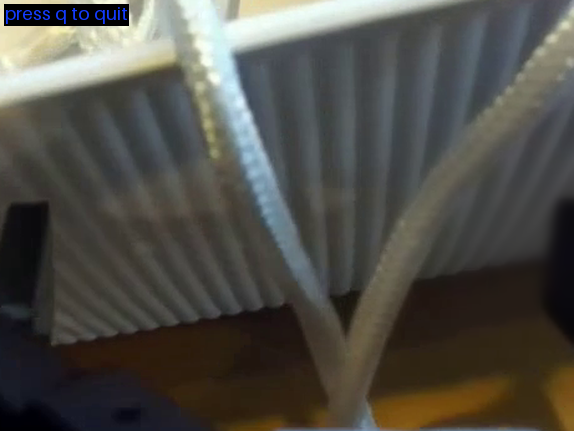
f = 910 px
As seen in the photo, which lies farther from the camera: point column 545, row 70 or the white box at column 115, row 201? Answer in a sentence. Depth comparison of point column 545, row 70 and the white box at column 115, row 201: the farther is the white box at column 115, row 201.
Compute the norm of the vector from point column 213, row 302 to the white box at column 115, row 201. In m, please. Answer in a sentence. As the crow flies, point column 213, row 302 to the white box at column 115, row 201 is 0.088 m.
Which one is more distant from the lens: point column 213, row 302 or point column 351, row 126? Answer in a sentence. Of point column 213, row 302 and point column 351, row 126, the more remote from the camera is point column 213, row 302.
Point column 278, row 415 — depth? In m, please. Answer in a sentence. Along the camera's viewing axis, point column 278, row 415 is 0.259 m out.
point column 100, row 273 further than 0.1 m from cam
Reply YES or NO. YES
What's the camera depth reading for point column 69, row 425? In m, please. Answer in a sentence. From the lens, point column 69, row 425 is about 0.091 m away.
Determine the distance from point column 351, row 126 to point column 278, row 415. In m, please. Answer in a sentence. The 3D distance between point column 351, row 126 and point column 278, row 415 comes to 0.123 m.
